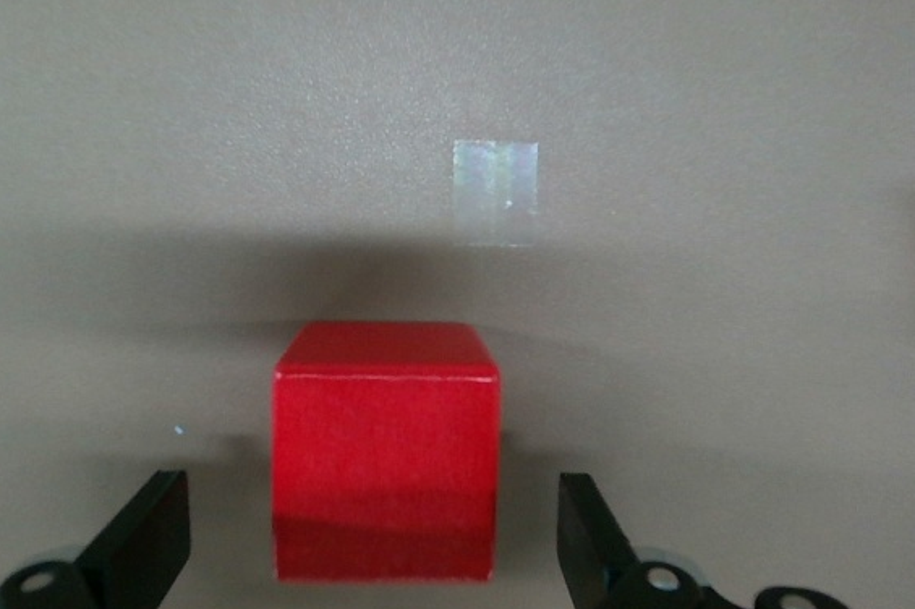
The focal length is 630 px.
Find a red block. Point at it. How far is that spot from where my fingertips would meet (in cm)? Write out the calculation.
Where the fingertips would meet: at (375, 487), depth ≈ 16.4 cm
Red block: at (386, 408), depth ≈ 13.2 cm
Forward = object depth − fingertip depth = 13.2 − 16.4 = -3.2 cm
Right of the fingertips ≈ 0.4 cm
Down from the fingertips ≈ -2.9 cm
Total distance = √(forward² + right² + down²) = √((-3.2)² + 0.4² + (-2.9)²) = 4.3 cm
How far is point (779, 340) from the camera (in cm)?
18.7
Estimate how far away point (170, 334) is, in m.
0.179
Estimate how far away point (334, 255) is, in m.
0.179
